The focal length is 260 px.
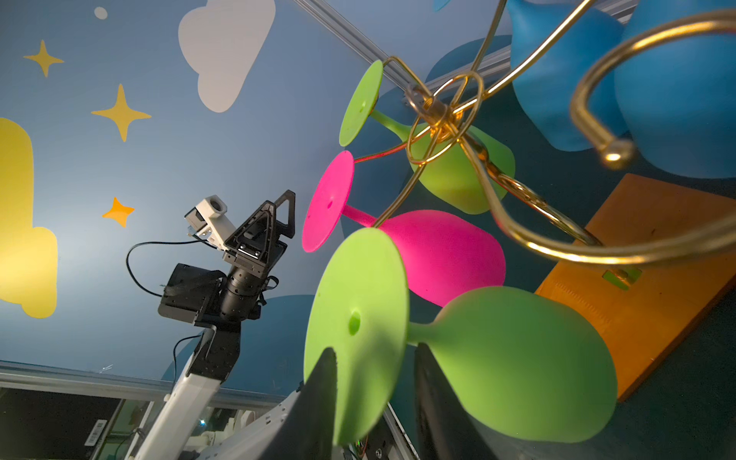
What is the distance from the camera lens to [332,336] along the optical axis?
0.12 m

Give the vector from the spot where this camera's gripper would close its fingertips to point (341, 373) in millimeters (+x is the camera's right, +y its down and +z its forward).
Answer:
(-11, 6, 4)

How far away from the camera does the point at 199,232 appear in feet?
1.24

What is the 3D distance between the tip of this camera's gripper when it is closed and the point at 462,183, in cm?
20.8

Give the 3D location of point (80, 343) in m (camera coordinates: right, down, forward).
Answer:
(-0.699, 0.290, 0.625)

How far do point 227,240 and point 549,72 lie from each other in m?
0.41

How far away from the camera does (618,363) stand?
10.53 inches

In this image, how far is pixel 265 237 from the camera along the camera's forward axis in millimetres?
390

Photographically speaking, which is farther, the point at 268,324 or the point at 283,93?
the point at 268,324

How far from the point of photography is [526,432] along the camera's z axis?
5.28 inches

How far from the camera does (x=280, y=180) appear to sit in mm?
750

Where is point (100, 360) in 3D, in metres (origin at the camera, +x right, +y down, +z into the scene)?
(-0.673, 0.341, 0.648)

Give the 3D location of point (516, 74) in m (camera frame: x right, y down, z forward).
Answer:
(0.074, -0.066, 0.129)

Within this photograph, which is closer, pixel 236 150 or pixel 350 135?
pixel 350 135

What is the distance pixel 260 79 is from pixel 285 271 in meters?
0.51

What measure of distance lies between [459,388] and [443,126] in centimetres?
13.3

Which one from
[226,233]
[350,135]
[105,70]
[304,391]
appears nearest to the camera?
[304,391]

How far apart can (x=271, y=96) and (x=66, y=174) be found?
478mm

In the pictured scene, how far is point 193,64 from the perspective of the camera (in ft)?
2.05

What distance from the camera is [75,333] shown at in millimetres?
618

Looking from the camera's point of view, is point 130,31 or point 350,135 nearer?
point 350,135

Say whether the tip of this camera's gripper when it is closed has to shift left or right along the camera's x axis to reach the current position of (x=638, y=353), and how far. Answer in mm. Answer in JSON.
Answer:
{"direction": "right", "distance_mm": 268}

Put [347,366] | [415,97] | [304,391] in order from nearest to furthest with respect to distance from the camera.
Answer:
[304,391] < [347,366] < [415,97]

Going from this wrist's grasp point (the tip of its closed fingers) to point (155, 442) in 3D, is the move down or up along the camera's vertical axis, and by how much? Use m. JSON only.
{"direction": "down", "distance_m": 0.273}

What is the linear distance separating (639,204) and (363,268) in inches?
14.42

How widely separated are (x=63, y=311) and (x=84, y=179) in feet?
0.97

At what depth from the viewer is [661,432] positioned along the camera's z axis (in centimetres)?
24.1
